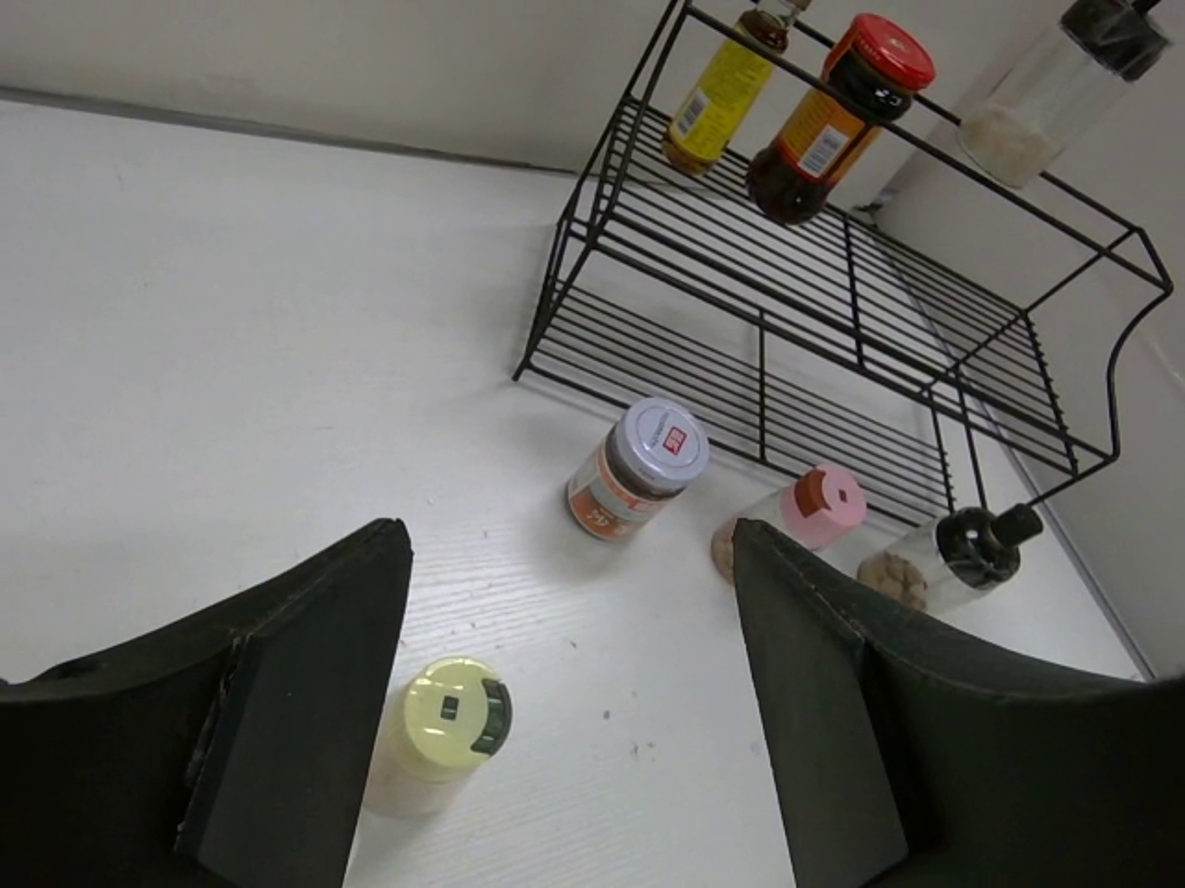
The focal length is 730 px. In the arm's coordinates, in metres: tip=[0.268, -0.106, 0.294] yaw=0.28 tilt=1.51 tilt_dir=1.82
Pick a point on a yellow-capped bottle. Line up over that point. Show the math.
Yellow-capped bottle: pixel (713, 110)
Where the gripper would land: (358, 784)
Error right in the image ≈ 0.135 m
Error up in the image ≈ 0.404 m
Image right, in the arm's axes = (cos(yaw), sin(yaw)) = (cos(0.28), sin(0.28)) = (0.961, 0.276)
Image up, in the arm's axes = (-sin(yaw), cos(yaw)) = (-0.276, 0.961)
Move = error right * image right + error up * image up = 0.135 * (0.961, 0.276) + 0.404 * (-0.276, 0.961) = (0.018, 0.426) m
Target = tip + move = (0.268, -0.106) + (0.018, 0.426) = (0.286, 0.320) m
Length of the move = sqrt(0.018^2 + 0.426^2) = 0.426 m
Lined up to begin with (within 0.02 m)? 0.426 >= 0.02, so no
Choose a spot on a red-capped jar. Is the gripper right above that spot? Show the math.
Red-capped jar: pixel (878, 65)
Where the gripper would land: (358, 784)
Error right in the image ≈ 0.210 m
Error up in the image ≈ 0.391 m
Image right, in the arm's axes = (cos(yaw), sin(yaw)) = (cos(0.28), sin(0.28)) = (0.961, 0.276)
Image up, in the arm's axes = (-sin(yaw), cos(yaw)) = (-0.276, 0.961)
Move = error right * image right + error up * image up = 0.210 * (0.961, 0.276) + 0.391 * (-0.276, 0.961) = (0.094, 0.434) m
Target = tip + move = (0.268, -0.106) + (0.094, 0.434) = (0.362, 0.328) m
Length of the move = sqrt(0.094^2 + 0.434^2) = 0.444 m
Lined up (within 0.02 m)? 0.444 >= 0.02, so no
